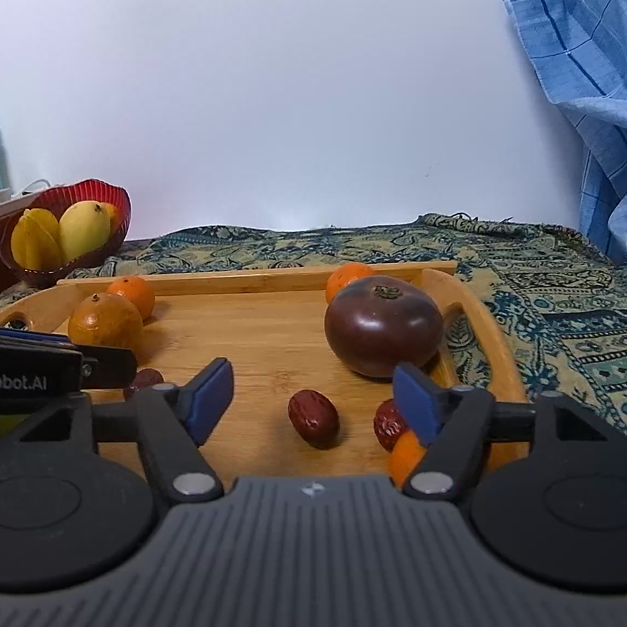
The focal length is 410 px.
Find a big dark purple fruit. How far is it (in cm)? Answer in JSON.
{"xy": [383, 325], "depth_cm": 20.1}
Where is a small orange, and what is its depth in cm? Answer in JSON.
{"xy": [404, 456], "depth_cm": 13.3}
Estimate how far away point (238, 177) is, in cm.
67.4
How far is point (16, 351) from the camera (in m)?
0.09
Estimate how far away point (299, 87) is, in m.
0.61
